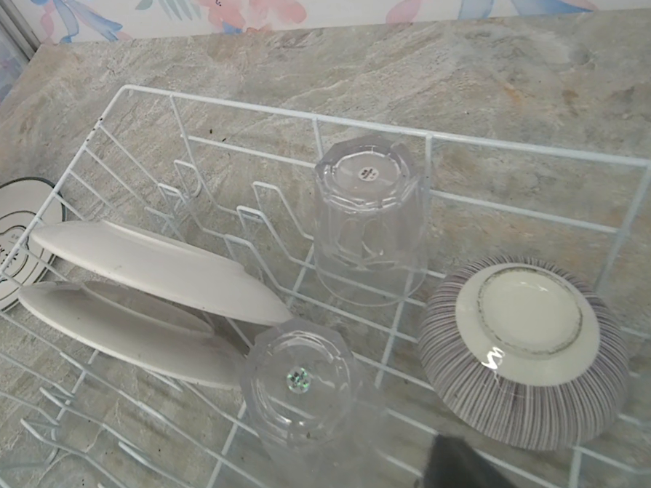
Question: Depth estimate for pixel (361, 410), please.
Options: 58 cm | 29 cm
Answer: 29 cm

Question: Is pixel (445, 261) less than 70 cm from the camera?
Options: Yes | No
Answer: Yes

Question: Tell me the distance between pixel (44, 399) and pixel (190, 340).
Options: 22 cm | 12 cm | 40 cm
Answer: 22 cm

